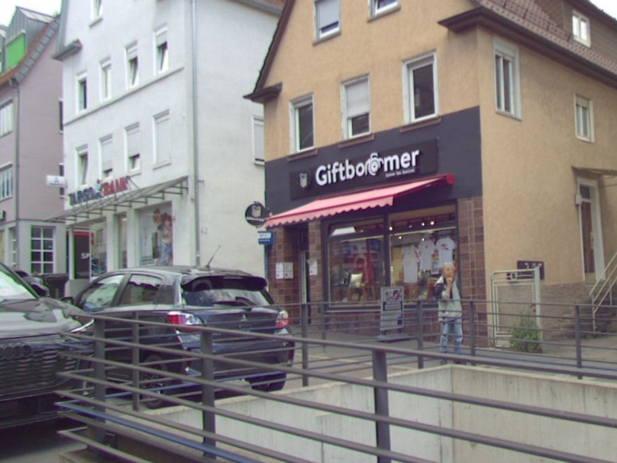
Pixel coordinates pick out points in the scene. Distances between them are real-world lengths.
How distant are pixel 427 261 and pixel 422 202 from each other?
1.27 metres

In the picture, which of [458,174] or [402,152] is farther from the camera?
[402,152]

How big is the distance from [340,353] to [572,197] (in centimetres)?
721

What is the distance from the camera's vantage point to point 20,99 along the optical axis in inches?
1325

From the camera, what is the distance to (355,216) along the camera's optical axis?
16705mm

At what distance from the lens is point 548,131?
15.8m

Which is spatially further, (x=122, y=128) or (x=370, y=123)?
(x=122, y=128)

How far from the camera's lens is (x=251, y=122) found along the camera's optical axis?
79.0 ft

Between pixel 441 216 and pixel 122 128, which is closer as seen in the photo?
pixel 441 216

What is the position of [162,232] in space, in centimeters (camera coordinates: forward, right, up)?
(2387, -477, -4)

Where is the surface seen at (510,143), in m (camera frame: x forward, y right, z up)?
(14.54, 4.38, 1.86)

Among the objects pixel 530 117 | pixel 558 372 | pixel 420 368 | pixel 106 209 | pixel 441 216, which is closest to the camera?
pixel 558 372

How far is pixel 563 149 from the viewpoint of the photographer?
53.1ft

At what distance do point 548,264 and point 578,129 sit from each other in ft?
13.1

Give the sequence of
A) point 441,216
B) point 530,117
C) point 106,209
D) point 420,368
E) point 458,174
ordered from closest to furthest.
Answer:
point 420,368
point 458,174
point 530,117
point 441,216
point 106,209

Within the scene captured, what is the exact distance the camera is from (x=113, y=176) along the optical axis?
2626 centimetres

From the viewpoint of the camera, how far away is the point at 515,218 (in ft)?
47.5

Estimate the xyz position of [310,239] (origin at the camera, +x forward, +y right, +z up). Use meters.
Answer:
(19.33, 0.09, -0.21)

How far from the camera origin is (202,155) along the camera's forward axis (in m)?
22.7

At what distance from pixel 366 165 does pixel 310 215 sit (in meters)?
2.07

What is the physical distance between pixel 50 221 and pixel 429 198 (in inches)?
745

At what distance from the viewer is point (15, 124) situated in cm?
3398

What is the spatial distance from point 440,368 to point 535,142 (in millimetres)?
6563
